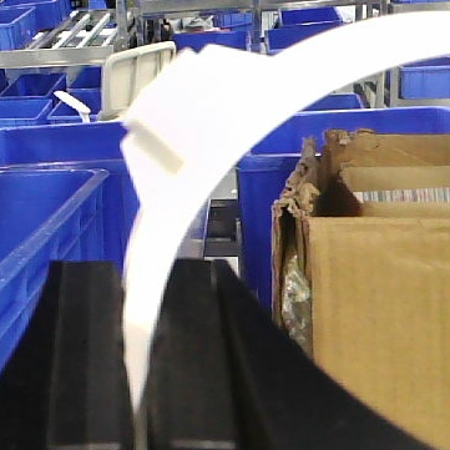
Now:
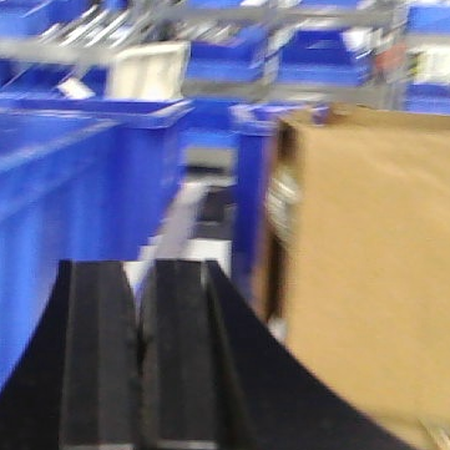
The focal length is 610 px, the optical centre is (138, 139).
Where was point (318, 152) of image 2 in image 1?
[326, 247]
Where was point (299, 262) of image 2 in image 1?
hidden
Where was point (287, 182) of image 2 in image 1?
[293, 276]
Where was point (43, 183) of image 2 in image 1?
[29, 292]
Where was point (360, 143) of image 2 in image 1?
[373, 234]
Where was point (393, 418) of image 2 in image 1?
out of view
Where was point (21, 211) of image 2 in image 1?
[7, 336]
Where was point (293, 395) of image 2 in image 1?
on the gripper
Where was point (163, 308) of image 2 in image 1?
on the gripper
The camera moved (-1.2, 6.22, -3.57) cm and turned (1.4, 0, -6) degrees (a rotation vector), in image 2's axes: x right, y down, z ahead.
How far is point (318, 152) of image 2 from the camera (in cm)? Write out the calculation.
Match in image 1: (326, 247)
Lens distortion: small
With the camera's turn undone = (326, 247) rotated by (-1.4, 0, 6) degrees = (314, 282)
Disparity in y = 282 − 152 = 130 px
Pixels from centre = 282 − 139 = 143 px
Depth = (focal length × move down − pixels from centre × move ahead) / disparity = (610 × 6.22 − 143 × (-3.57)) / 130 = (3794.2 − (-510.51)) / 130 = 4304.71 / 130 = 33.1 cm
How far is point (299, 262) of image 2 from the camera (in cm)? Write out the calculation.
Match in image 1: hidden, so can't triangulate
Estimated depth ≈ 34.2 cm
